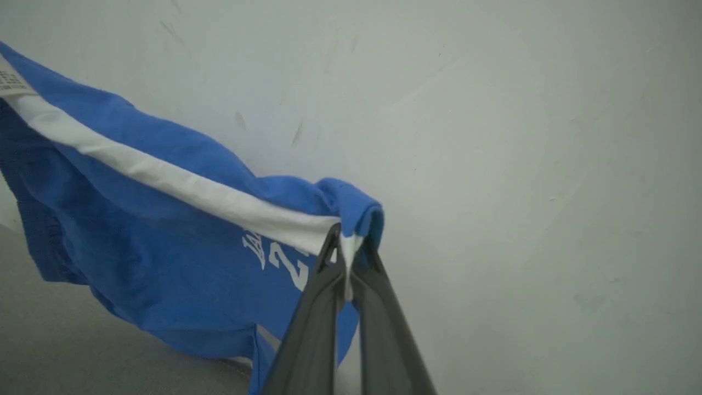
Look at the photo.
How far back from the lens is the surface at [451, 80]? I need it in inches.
About 7.4 in
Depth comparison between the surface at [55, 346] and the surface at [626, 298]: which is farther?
The surface at [55, 346]
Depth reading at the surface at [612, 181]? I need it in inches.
About 7.2 in
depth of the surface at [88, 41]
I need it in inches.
About 10.5 in
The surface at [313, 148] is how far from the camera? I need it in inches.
About 9.5 in
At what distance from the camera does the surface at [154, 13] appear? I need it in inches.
About 9.1 in
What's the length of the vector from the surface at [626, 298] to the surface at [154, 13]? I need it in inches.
About 18.6 in
